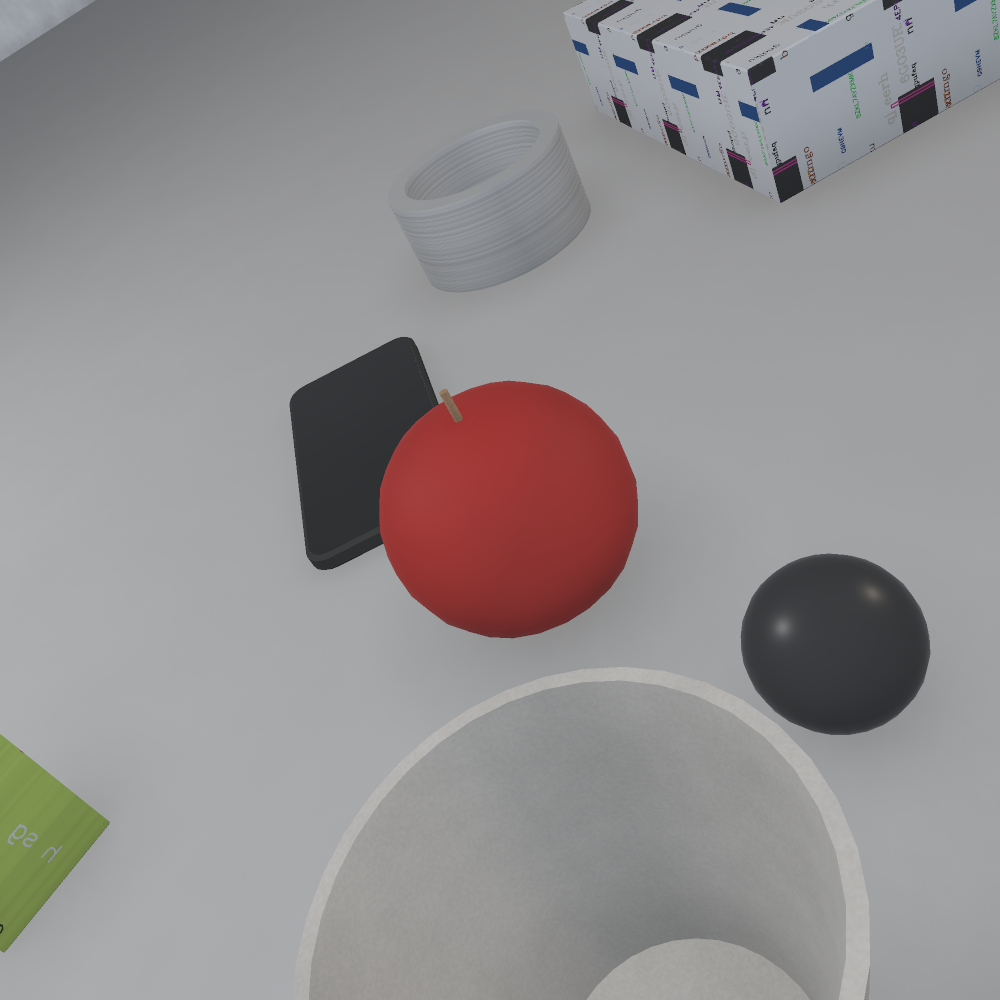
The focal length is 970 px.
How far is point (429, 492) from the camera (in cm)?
26.6
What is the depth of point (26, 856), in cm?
30.1
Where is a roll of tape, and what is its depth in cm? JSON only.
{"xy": [496, 210], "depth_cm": 46.8}
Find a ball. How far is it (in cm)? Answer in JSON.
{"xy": [835, 644], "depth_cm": 21.3}
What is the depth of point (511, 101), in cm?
69.4
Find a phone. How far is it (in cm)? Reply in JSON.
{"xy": [353, 445], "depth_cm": 41.9}
